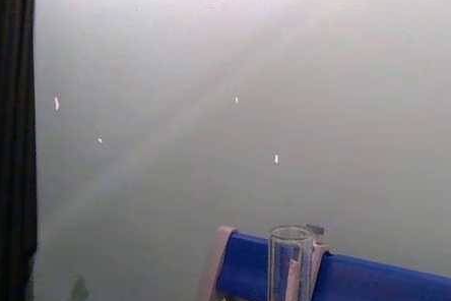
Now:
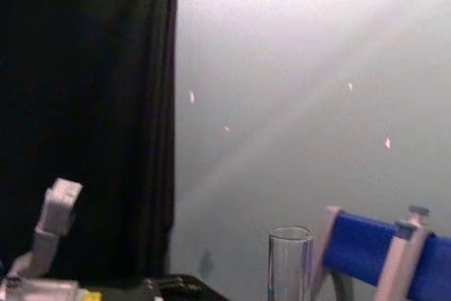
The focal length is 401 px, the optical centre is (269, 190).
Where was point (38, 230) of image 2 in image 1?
out of view
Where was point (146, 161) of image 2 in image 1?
out of view
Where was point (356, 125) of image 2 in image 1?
[243, 139]
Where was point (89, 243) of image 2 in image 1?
out of view
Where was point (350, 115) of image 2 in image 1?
[238, 129]
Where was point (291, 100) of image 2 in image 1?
[173, 111]
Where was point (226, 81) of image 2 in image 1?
[97, 88]
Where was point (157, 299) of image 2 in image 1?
out of view
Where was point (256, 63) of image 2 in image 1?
[133, 69]
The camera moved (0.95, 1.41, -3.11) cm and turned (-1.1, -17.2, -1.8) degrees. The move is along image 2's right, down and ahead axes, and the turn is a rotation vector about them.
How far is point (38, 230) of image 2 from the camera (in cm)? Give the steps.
In image 1: out of view, so can't triangulate
Estimated depth ≈ 38.7 cm
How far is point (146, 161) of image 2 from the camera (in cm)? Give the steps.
In image 1: out of view, so can't triangulate
Estimated depth ≈ 106.9 cm
